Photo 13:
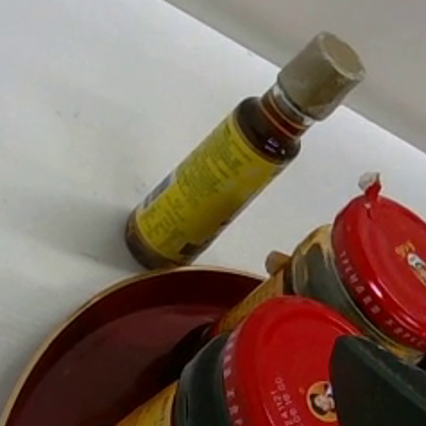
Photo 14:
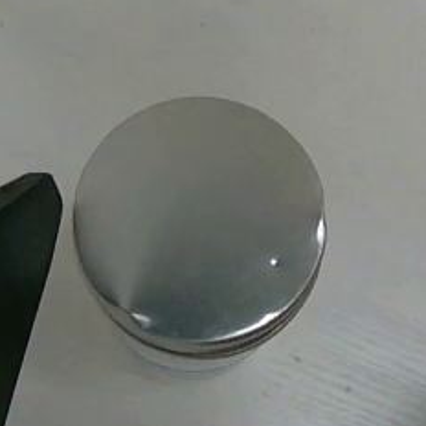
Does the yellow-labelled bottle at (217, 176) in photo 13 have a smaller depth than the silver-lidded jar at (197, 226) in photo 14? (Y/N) N
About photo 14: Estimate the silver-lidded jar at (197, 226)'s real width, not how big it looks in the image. 5.6 cm
